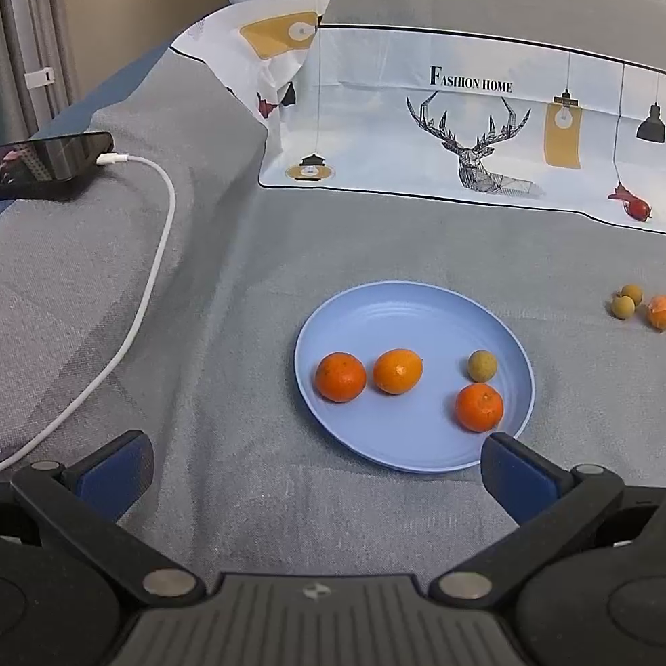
| the dark phone/the small orange fruit at (x=340, y=374) closer to camera | dark phone |
| 3D dist the dark phone at (x=54, y=166) to the small orange fruit at (x=340, y=374) (inches) | 10 |
